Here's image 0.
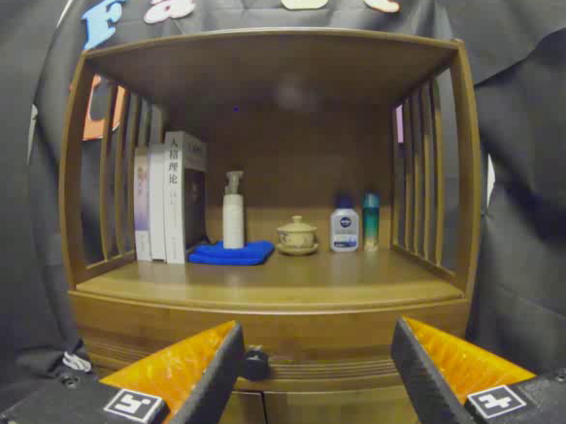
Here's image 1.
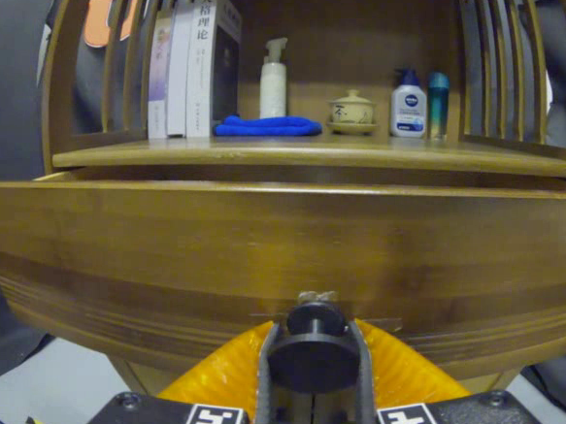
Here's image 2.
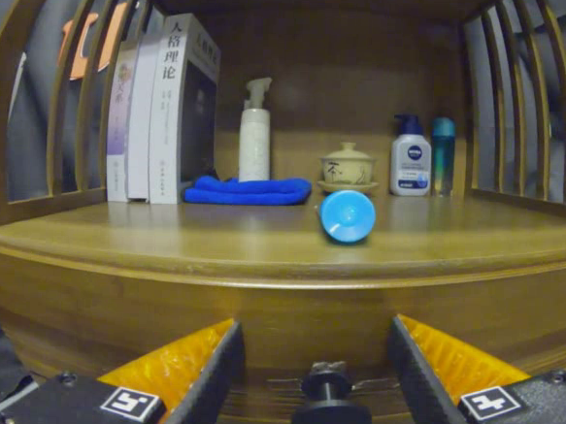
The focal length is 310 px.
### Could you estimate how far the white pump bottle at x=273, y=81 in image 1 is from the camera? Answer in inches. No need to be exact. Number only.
19

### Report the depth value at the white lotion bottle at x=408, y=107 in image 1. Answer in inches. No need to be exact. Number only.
19

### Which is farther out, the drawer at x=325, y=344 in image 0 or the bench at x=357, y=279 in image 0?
bench

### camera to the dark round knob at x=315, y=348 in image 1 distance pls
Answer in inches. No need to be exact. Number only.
4

